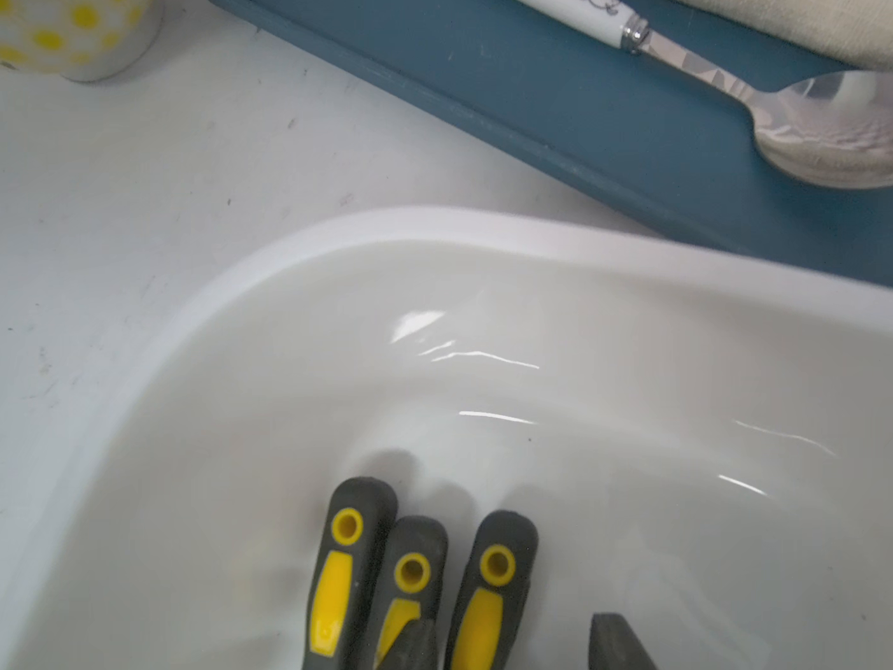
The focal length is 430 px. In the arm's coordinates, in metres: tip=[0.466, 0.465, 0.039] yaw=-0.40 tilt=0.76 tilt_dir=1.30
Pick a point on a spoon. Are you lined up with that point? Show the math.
Spoon: pixel (848, 128)
Going straight down, the gripper lands at: (504, 626)
Offset right in the image ≈ 0.096 m
Offset up in the image ≈ 0.121 m
Image right, in the arm's axes = (cos(yaw), sin(yaw)) = (cos(-0.40), sin(-0.40)) = (0.921, -0.389)
Image up, in the arm's axes = (-sin(yaw), cos(yaw)) = (0.389, 0.921)
Move = offset right × image right + offset up × image up = 0.096 × (0.921, -0.389) + 0.121 × (0.389, 0.921) = (0.135, 0.074) m
Target = tip + move = (0.466, 0.465) + (0.135, 0.074) = (0.601, 0.539) m
Length of the move = √(0.135² + 0.074²) = 0.154 m
Lined up (within 0.02 m)? 0.154 ≥ 0.02, so no
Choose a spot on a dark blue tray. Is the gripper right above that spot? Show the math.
Dark blue tray: pixel (597, 114)
Going straight down, the gripper lands at: (504, 626)
Offset right in the image ≈ 0.031 m
Offset up in the image ≈ 0.141 m
Image right, in the arm's axes = (cos(yaw), sin(yaw)) = (cos(-0.40), sin(-0.40)) = (0.921, -0.389)
Image up, in the arm's axes = (-sin(yaw), cos(yaw)) = (0.389, 0.921)
Move = offset right × image right + offset up × image up = 0.031 × (0.921, -0.389) + 0.141 × (0.389, 0.921) = (0.083, 0.118) m
Target = tip + move = (0.466, 0.465) + (0.083, 0.118) = (0.549, 0.583) m
Length of the move = √(0.083² + 0.118²) = 0.144 m
Lined up (within 0.02 m)? 0.144 ≥ 0.02, so no
